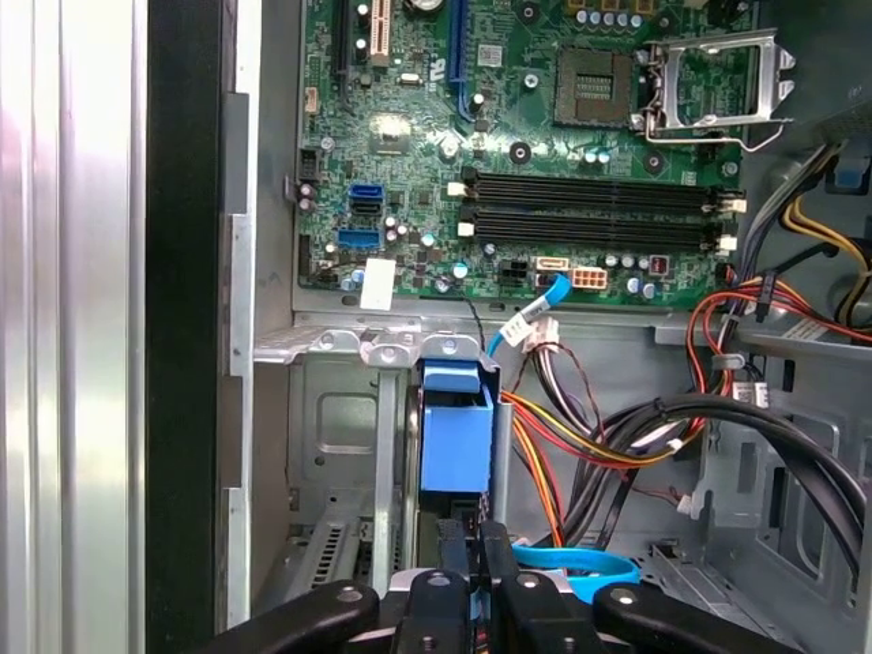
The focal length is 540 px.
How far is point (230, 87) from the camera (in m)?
0.14
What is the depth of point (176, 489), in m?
0.14
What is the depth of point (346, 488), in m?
0.32
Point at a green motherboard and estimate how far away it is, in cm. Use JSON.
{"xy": [473, 153], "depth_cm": 29.3}
